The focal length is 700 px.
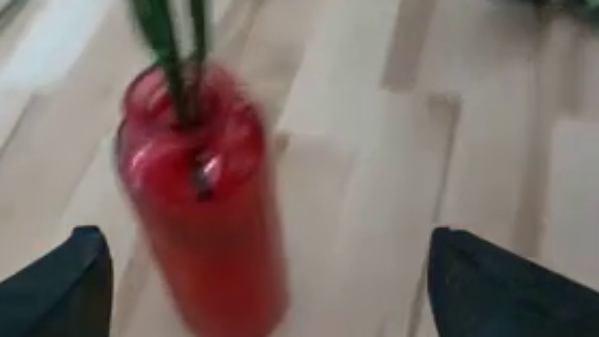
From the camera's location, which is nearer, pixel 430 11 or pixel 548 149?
pixel 548 149

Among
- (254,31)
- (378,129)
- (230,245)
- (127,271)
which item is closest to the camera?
(230,245)

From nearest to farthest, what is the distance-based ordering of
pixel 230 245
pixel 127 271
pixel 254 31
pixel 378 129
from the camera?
pixel 230 245 < pixel 127 271 < pixel 378 129 < pixel 254 31

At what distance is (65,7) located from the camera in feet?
1.41

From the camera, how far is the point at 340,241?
12.77 inches

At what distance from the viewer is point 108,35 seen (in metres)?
0.41

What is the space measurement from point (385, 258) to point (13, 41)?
0.26 metres

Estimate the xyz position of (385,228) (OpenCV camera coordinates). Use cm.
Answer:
(3.8, 2.7, 32.7)

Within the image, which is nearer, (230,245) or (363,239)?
(230,245)

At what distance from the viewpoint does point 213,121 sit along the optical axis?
8.11 inches

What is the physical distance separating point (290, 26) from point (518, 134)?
14.0 centimetres

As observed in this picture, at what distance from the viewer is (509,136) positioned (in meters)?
0.36

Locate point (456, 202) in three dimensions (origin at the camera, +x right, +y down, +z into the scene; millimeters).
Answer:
(71, 15, 334)

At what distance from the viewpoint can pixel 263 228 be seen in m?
0.24

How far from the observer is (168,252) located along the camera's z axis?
23.8 centimetres

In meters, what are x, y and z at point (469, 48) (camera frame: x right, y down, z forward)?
(0.091, -0.066, 0.391)

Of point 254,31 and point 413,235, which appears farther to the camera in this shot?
point 254,31

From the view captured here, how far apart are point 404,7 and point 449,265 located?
0.33 m

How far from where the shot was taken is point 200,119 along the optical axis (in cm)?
20.6

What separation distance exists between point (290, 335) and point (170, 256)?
8.1 centimetres

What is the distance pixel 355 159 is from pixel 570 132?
0.10m

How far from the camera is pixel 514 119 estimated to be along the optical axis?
1.187 feet

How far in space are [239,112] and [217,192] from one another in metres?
0.03
